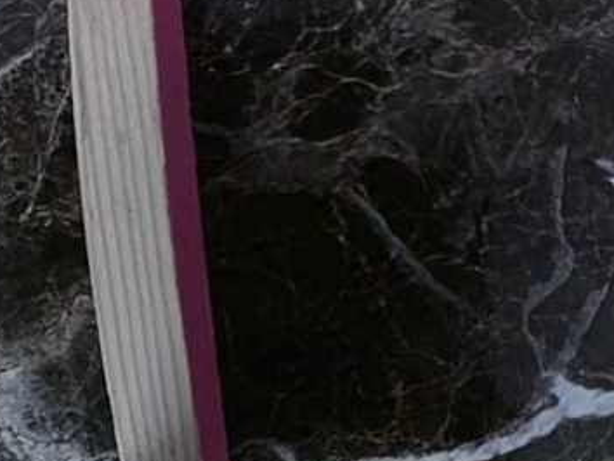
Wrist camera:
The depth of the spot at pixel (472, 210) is 107 mm.
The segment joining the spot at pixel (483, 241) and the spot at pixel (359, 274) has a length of 24 mm.
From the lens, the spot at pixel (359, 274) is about 110 mm away.
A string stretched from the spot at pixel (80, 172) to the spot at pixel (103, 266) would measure 18 mm.
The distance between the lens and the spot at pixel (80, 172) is 103 mm.
